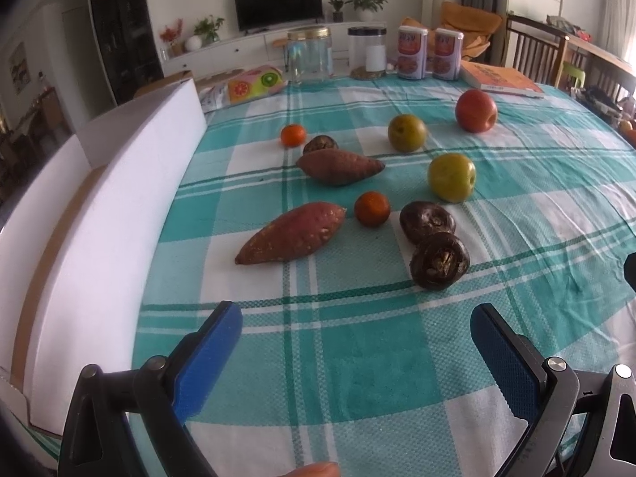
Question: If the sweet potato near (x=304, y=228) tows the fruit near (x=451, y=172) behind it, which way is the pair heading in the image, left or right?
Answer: Left

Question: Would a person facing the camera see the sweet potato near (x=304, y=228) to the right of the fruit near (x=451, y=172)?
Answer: Yes

